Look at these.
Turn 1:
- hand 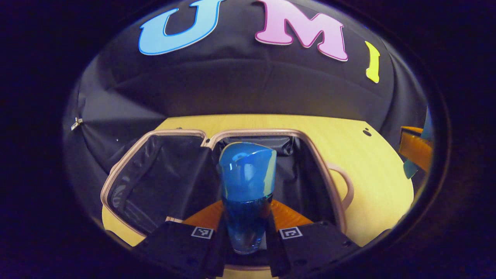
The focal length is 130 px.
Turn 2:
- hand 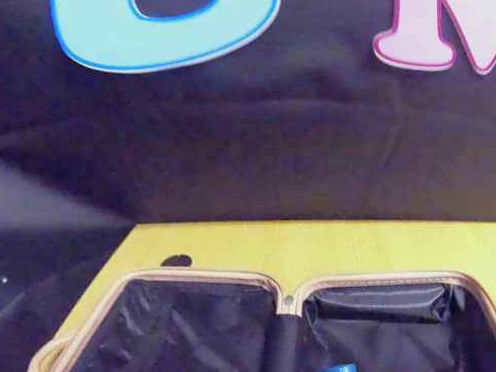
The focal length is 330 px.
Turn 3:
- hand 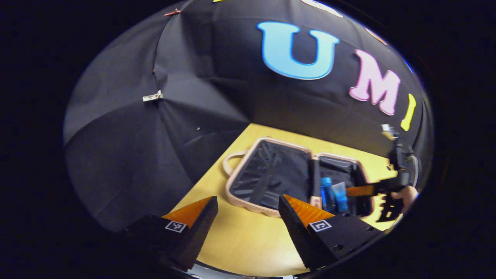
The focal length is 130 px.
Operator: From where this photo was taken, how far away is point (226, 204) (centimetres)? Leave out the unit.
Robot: 30.1
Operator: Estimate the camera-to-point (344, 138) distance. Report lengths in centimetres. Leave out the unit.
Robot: 53.2
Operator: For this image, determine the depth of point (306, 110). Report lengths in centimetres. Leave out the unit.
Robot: 49.9
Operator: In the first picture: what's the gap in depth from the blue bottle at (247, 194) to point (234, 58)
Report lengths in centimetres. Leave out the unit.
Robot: 19.7
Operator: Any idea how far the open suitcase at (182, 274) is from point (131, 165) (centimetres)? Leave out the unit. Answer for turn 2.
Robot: 22.2
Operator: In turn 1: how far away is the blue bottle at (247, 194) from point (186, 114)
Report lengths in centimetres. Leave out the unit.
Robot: 52.0
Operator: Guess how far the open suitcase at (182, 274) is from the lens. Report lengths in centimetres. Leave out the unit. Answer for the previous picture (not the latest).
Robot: 39.2
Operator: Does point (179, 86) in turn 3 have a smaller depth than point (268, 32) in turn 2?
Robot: no
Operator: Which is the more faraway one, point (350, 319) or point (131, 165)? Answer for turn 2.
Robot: point (131, 165)
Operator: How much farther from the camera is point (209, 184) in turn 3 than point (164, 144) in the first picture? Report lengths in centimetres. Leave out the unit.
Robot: 5.4
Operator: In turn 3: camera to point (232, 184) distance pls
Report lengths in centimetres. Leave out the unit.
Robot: 29.9
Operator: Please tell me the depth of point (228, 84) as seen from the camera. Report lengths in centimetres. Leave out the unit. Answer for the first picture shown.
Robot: 37.3
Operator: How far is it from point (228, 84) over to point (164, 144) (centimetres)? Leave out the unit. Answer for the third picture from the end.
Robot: 29.7
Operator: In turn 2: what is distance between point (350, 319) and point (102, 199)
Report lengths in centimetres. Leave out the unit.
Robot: 47.4
